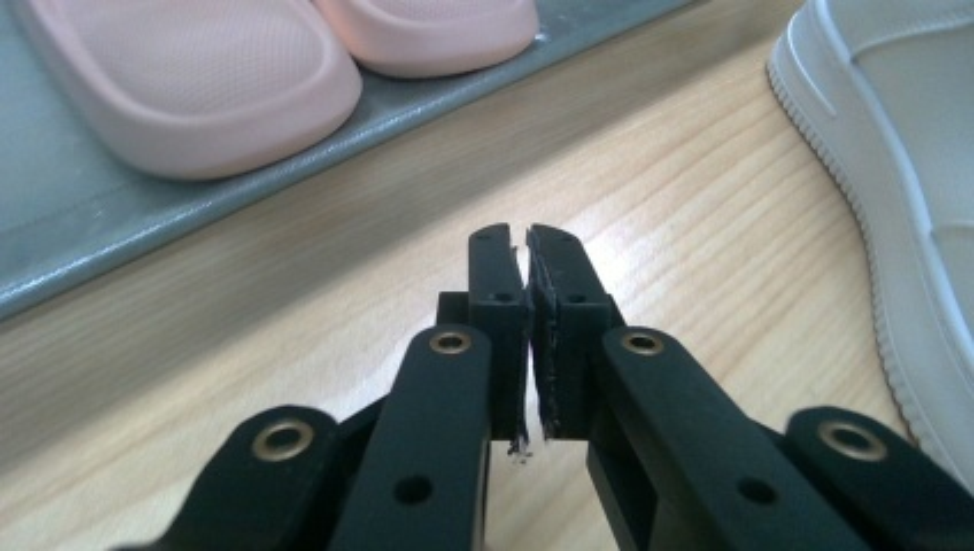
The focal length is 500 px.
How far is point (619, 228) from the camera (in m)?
0.18
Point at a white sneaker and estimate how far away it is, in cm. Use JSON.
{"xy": [871, 67], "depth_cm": 18.4}
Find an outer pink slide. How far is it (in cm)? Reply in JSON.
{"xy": [212, 86], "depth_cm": 15.2}
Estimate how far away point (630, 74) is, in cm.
23.3
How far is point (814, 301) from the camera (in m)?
0.18
